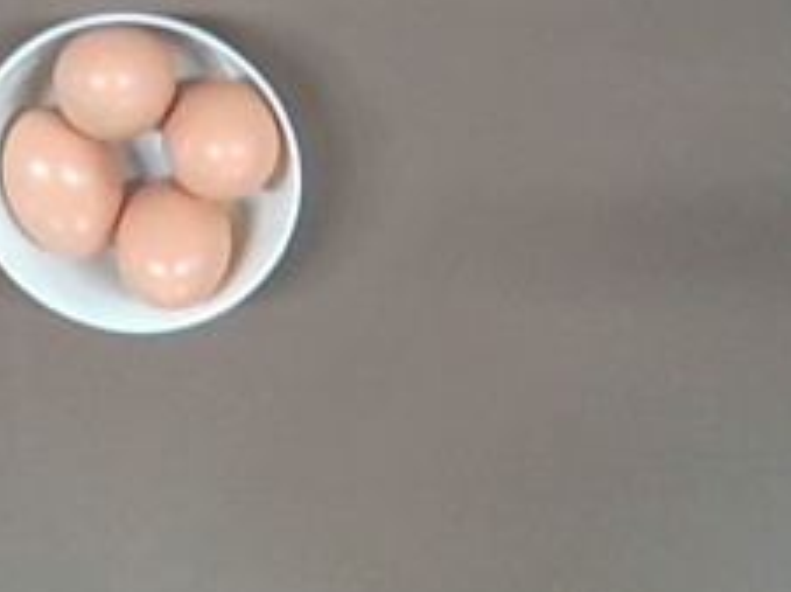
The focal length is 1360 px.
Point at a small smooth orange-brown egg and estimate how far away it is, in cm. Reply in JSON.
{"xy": [113, 71], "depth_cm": 46.0}
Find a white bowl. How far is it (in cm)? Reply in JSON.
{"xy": [82, 288], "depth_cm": 50.3}
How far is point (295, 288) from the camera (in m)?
0.540
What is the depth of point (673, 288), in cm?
53.5
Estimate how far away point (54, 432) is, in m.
0.567
